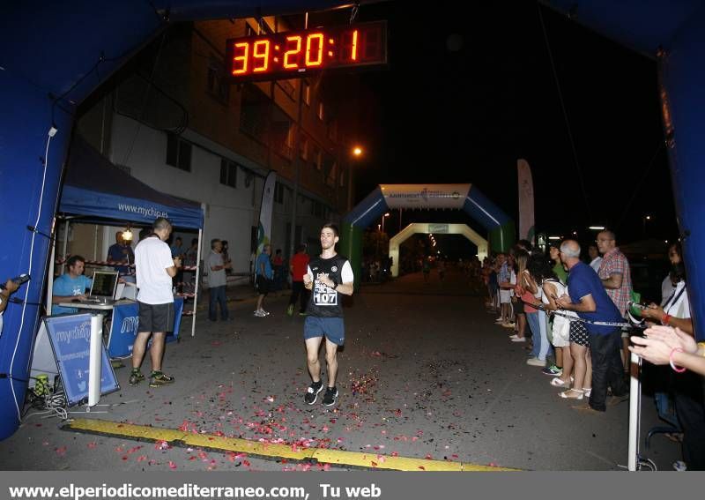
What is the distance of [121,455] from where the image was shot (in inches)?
128

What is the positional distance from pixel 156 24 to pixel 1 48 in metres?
1.45

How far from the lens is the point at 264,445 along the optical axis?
3.48 m

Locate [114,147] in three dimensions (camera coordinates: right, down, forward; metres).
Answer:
(-7.16, -3.07, 11.78)

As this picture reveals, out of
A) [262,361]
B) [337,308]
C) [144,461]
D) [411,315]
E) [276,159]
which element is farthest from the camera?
[276,159]

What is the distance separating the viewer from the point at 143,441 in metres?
3.49

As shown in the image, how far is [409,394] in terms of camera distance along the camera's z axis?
4.98 m

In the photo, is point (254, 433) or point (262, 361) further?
point (262, 361)

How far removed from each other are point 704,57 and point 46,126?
5.42 meters

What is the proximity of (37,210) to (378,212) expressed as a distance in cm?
1454

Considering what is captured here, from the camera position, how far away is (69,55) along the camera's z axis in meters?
3.72

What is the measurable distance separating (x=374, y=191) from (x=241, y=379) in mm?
12965

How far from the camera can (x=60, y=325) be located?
4.18 metres

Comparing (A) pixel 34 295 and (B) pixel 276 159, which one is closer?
(A) pixel 34 295

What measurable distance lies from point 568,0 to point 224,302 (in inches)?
347

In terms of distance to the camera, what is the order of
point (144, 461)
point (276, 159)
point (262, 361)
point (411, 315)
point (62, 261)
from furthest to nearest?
point (276, 159), point (411, 315), point (62, 261), point (262, 361), point (144, 461)

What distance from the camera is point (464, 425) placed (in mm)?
4078

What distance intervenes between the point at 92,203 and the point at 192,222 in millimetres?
2120

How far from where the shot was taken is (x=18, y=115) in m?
3.47

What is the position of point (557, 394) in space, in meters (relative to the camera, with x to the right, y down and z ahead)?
(2.65, 1.87, 5.08)

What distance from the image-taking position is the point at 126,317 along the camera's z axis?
247 inches

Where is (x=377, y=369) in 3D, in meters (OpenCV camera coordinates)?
(0.39, 1.85, 6.09)

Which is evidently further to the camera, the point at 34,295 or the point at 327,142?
the point at 327,142
